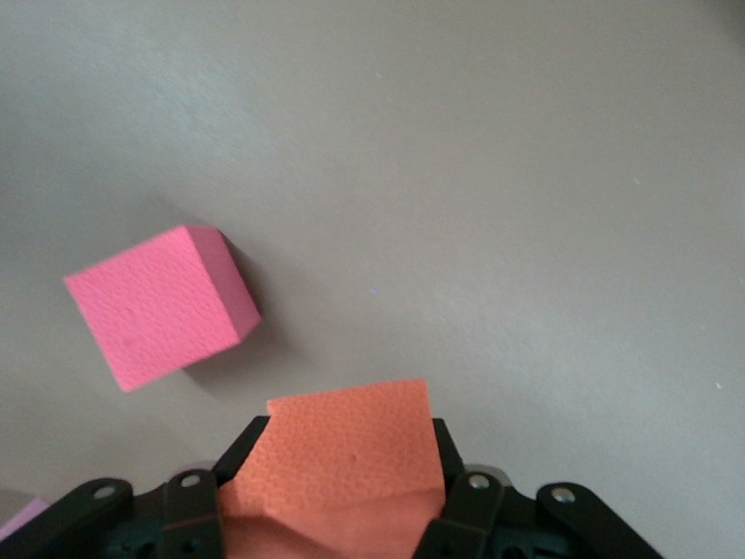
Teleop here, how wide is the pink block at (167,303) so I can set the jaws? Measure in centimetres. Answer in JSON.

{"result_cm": 7.8}

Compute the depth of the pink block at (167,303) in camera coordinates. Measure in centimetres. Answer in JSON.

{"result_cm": 20.7}

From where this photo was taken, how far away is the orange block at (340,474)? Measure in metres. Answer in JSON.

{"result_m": 0.111}

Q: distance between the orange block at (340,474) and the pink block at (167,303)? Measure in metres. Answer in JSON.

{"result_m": 0.136}

